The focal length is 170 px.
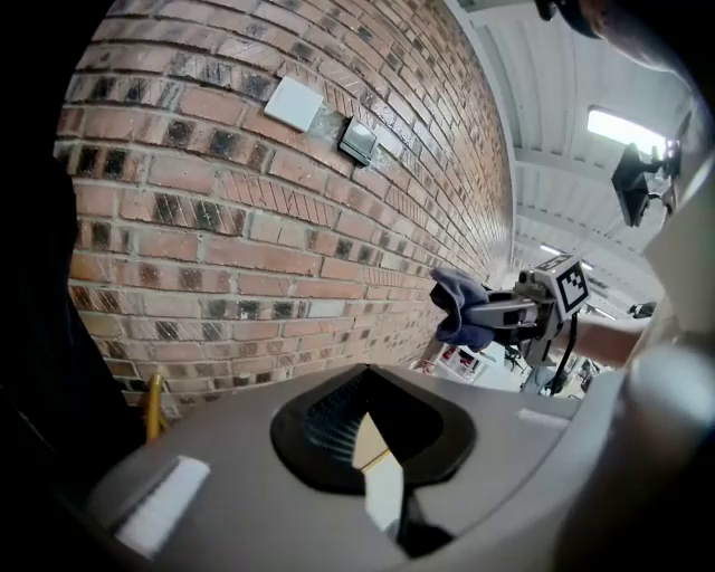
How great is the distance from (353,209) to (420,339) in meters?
1.02

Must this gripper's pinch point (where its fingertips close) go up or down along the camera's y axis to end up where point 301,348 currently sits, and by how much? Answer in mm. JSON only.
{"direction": "down", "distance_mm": 133}

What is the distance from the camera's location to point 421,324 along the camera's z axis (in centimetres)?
99.4

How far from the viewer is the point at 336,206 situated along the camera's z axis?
13.77 inches

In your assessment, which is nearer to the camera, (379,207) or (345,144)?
(345,144)

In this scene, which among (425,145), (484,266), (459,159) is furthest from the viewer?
(484,266)

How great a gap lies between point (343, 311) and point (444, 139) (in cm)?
69.4

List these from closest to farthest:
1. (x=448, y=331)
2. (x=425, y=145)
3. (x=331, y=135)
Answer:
(x=448, y=331)
(x=331, y=135)
(x=425, y=145)

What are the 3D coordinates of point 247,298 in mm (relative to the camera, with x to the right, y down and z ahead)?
(-232, 30, 314)

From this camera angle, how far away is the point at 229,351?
0.33m

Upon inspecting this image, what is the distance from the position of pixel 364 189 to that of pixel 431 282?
2.021 feet

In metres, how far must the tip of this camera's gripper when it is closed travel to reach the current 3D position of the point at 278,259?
0.29

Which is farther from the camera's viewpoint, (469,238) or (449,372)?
(449,372)

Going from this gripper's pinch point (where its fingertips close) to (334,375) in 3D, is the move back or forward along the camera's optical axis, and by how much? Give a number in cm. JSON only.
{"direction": "back", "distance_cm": 2.2}

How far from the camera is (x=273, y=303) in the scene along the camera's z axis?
356 mm

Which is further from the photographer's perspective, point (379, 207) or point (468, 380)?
point (468, 380)

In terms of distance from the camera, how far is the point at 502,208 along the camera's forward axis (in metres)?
1.27

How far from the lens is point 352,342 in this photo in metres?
0.61

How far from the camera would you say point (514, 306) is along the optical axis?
16.7cm

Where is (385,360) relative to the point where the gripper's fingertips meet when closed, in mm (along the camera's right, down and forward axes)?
(143, 373, 784)

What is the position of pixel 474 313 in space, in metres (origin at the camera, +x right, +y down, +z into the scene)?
(0.146, 0.037, 0.189)

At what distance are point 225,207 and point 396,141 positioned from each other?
0.42 m

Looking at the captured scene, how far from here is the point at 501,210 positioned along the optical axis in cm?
126.5

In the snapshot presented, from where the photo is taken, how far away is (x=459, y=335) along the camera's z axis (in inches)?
7.24

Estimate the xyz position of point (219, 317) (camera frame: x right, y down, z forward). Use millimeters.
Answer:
(-288, 69, 288)

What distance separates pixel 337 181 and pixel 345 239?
135mm

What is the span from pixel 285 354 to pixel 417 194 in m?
0.63
